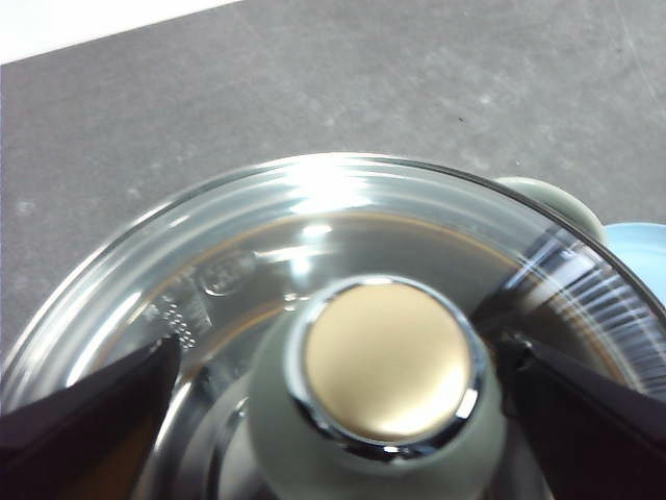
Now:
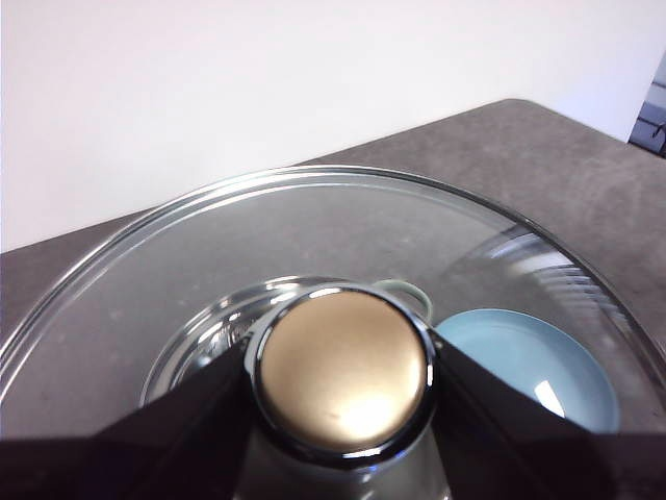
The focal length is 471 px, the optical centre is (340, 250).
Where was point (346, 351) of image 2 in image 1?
moved
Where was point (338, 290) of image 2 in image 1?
moved
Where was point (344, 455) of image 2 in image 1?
moved
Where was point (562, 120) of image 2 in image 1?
out of view
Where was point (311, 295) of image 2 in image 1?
moved
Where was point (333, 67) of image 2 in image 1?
out of view
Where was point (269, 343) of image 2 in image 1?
moved
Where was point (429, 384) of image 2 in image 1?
on the gripper
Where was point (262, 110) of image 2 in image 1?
out of view
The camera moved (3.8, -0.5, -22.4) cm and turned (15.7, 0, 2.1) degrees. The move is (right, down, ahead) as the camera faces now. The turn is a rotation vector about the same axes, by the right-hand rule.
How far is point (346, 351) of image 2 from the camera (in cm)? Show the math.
Same point in image 1: it moved, so can't triangulate
Depth by eye ≈ 10.0 cm
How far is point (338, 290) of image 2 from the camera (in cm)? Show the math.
Same point in image 1: it moved, so can't triangulate
Depth by eye ≈ 11.1 cm
